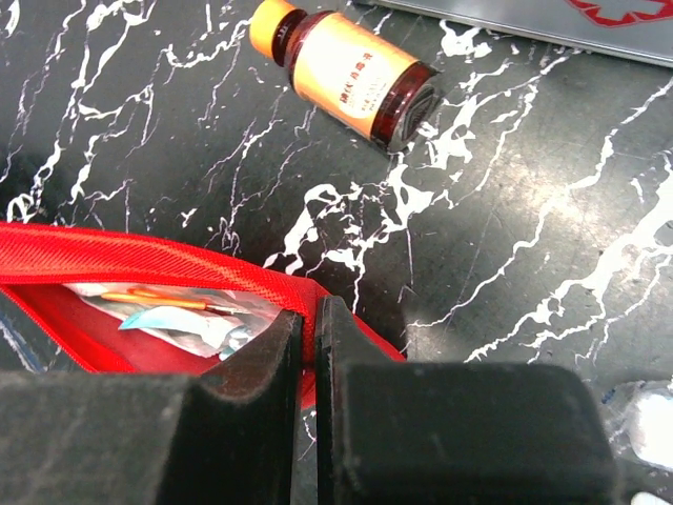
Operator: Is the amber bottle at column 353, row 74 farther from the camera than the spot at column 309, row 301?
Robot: Yes
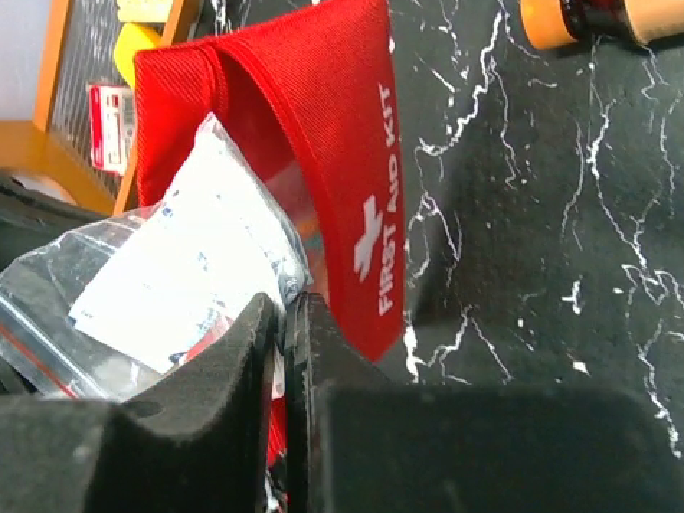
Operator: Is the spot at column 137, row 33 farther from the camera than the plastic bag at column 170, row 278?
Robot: Yes
